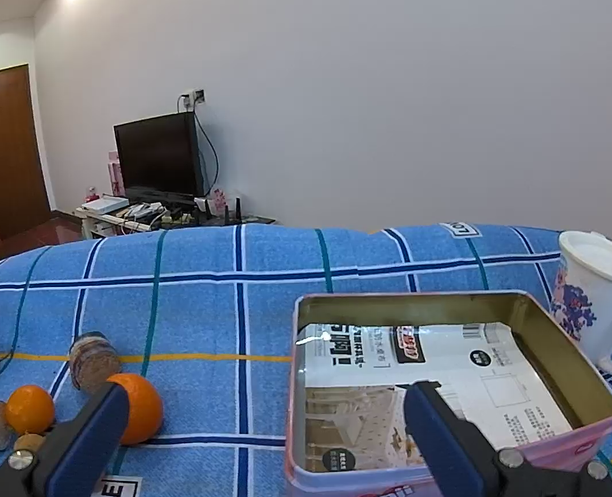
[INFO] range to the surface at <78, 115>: 251 cm
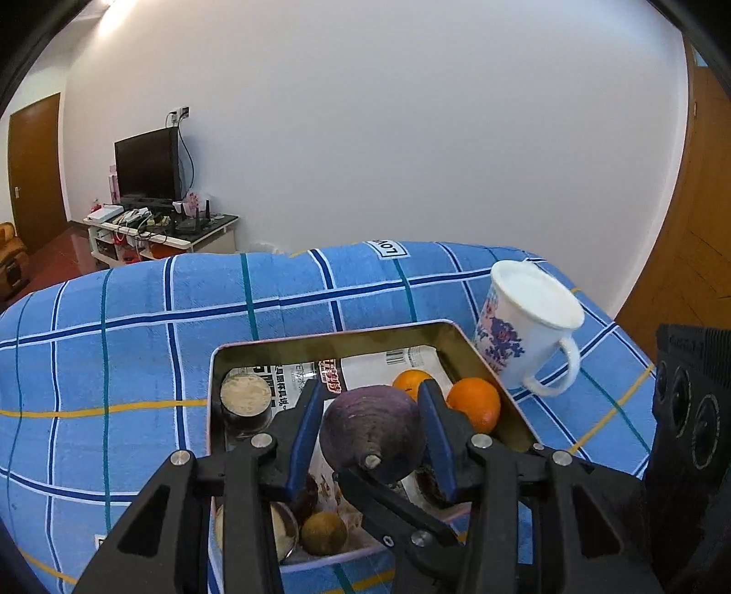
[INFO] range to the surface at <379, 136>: 96 cm
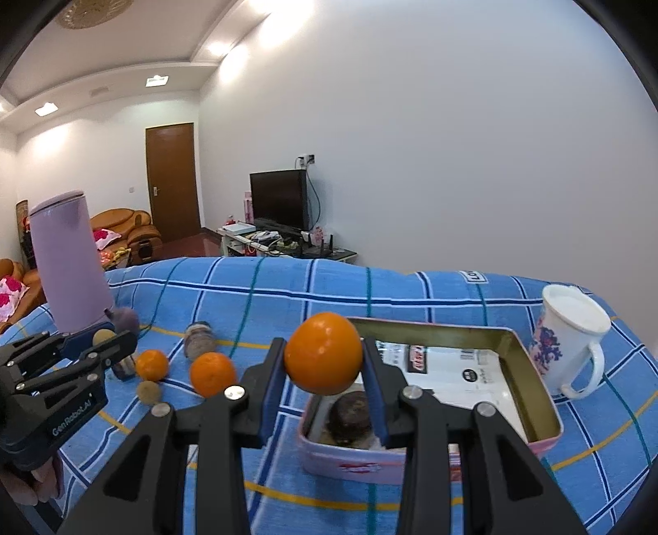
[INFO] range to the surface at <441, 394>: 20 cm
